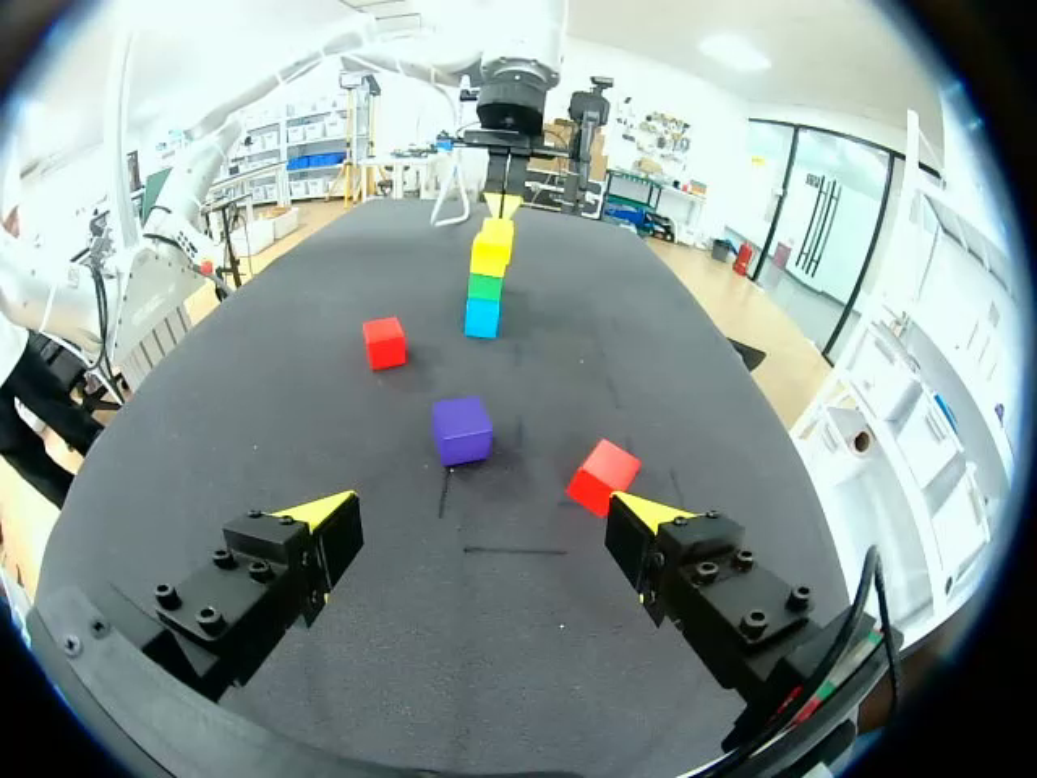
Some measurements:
Input: With an aperture of 6 cm, is the gripper wide enough for the small purple cube at x=462, y=428? Reply YES or NO.
Output: YES.
Input: What camera-frame translation would place the small purple cube at x=462, y=428 exactly where the red cube at x=610, y=469 is (left/right, up/down, forward/back)? Use centimeters.
Output: Right: 8.4 cm; down: 2.2 cm; back: 1.4 cm.
